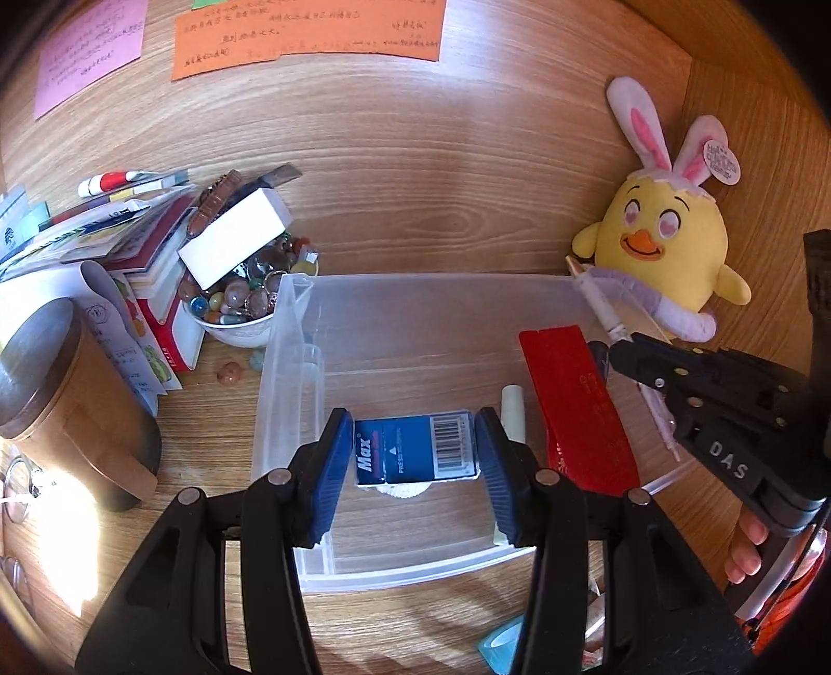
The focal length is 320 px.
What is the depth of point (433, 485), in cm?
17.4
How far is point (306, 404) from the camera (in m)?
0.188
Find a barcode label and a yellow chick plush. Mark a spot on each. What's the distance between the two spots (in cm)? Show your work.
Barcode label: pixel (451, 432), depth ≈ 10.4 cm
Yellow chick plush: pixel (662, 233), depth ≈ 21.4 cm
Difference in the image plane ≈ 24.6 cm
Depth difference = 21.4 − 10.4 = 11.0 cm
Distance = √(difference in the image plane² + depth difference²) = √(24.6² + 11.0²) = 26.9 cm
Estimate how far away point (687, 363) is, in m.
0.113
